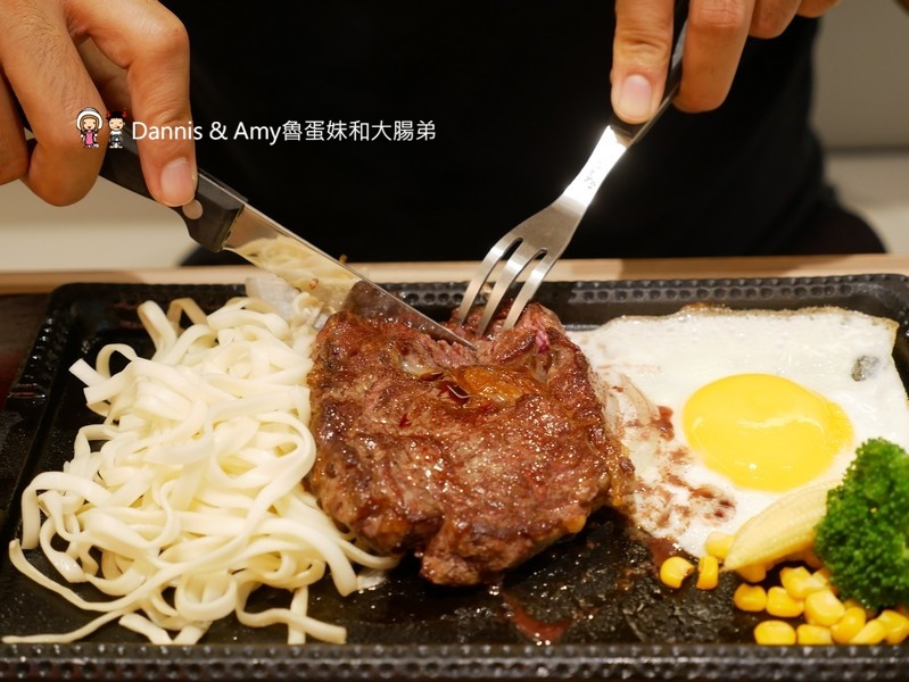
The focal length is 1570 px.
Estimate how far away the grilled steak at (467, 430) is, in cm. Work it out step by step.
Edge pixels: (310, 470), (629, 470)
Physical span: about 9.7 cm
Apparent span = 629 - 310 = 319 px
Depth = focal length * physical span / apparent span = 1570 * 9.7 / 319 = 47.7 cm
